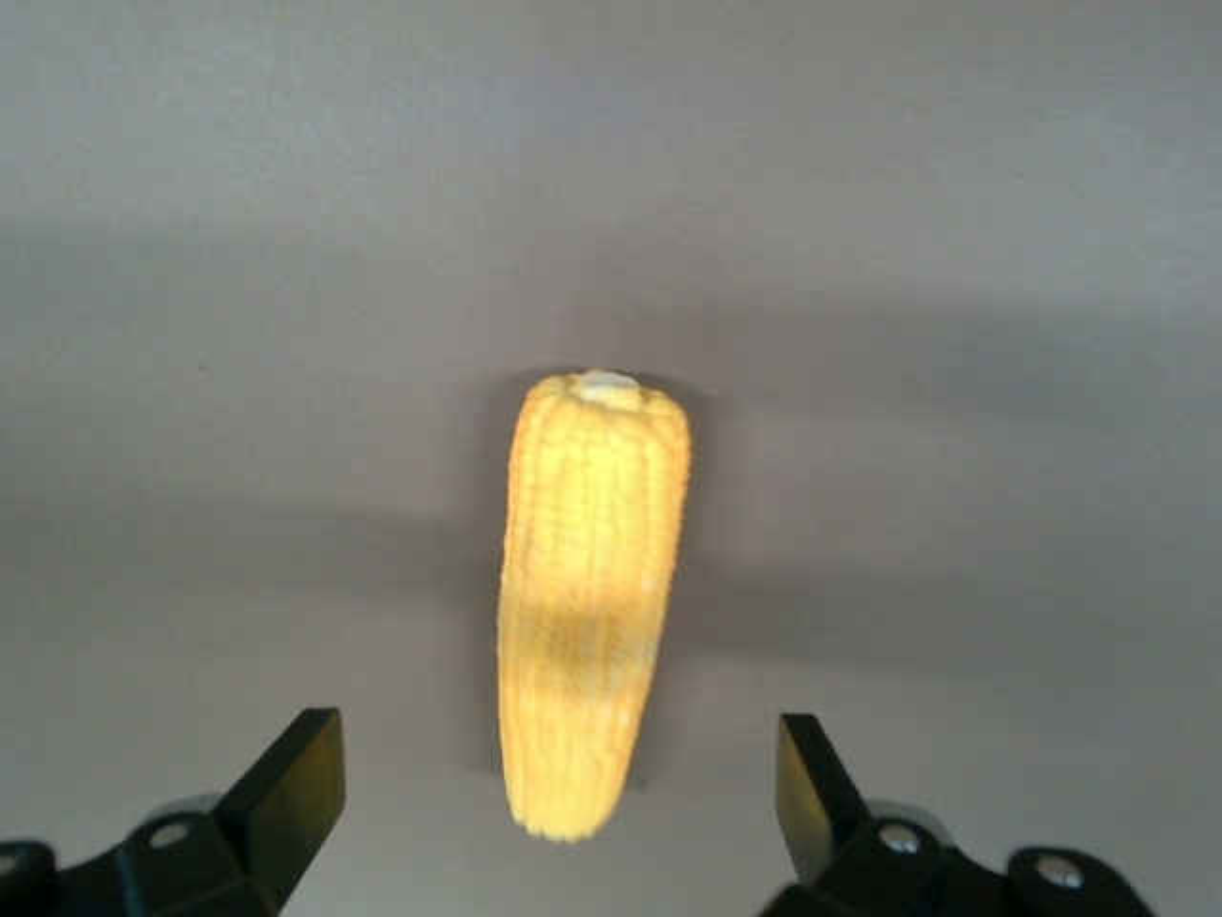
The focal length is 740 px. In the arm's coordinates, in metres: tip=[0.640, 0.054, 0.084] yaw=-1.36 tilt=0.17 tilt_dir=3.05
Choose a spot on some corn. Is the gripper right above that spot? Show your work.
Corn: at (600, 457)
Where the gripper would land: (583, 631)
Error right in the image: about 0.007 m
Error up in the image: about 0.050 m
Image right, in the arm's axes = (cos(yaw), sin(yaw)) = (cos(-1.36), sin(-1.36)) = (0.209, -0.978)
Image up, in the arm's axes = (-sin(yaw), cos(yaw)) = (0.978, 0.209)
Move = error right * image right + error up * image up = 0.007 * (0.209, -0.978) + 0.050 * (0.978, 0.209) = (0.050, 0.004) m
New position = tip + move = (0.640, 0.054) + (0.050, 0.004) = (0.690, 0.058) m
Length of the move = sqrt(0.050^2 + 0.004^2) = 0.050 m
Lined up (within 0.02 m)? 0.050 >= 0.02, so no
